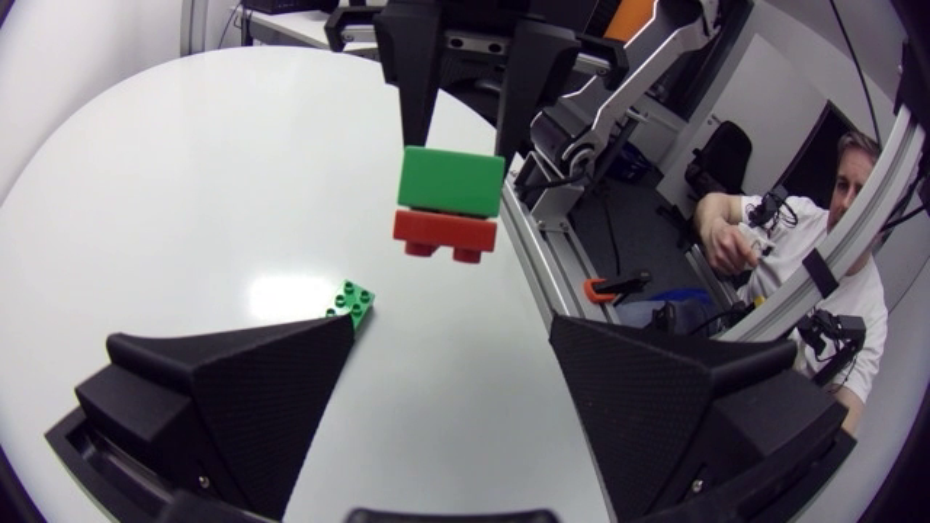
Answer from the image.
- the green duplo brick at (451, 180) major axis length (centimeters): 3.1
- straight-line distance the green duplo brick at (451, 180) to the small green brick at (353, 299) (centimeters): 20.4
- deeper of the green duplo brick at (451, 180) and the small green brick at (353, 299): small green brick
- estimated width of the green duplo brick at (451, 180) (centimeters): 1.8
